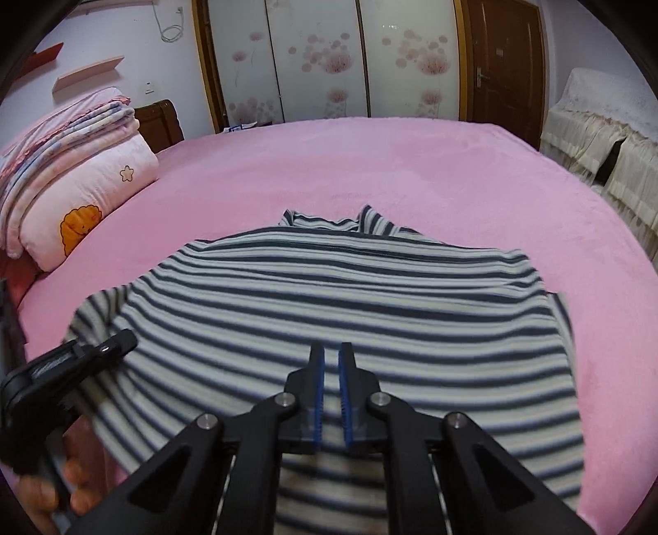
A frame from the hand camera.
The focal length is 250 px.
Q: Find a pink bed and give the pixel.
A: <411, 164>
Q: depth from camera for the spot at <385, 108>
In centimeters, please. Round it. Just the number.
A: 154
